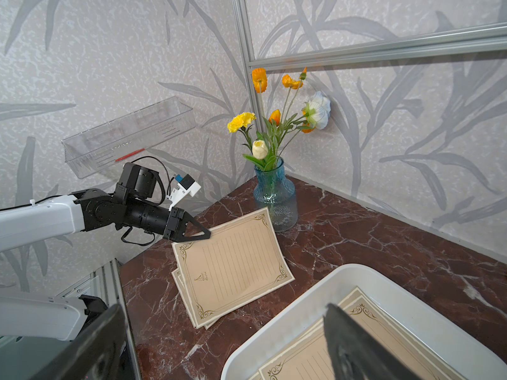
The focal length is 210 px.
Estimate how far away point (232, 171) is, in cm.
92.4
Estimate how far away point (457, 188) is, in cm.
47.0
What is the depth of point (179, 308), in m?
0.55
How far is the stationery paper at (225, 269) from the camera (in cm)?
51.4
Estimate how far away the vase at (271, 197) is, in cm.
58.0
